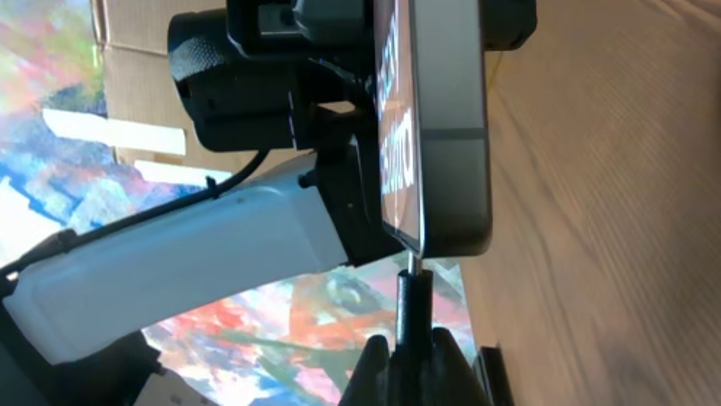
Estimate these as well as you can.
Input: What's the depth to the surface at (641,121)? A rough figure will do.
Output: Close to 34 cm.
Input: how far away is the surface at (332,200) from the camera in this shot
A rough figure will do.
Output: Approximately 25 cm.
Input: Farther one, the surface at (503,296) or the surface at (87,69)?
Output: The surface at (87,69) is the farther one.
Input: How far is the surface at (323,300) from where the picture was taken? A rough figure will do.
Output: Estimated at 105 cm.
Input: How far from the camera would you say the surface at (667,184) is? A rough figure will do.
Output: That's 30 cm.
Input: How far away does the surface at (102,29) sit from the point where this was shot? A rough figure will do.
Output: The surface at (102,29) sits about 74 cm away.
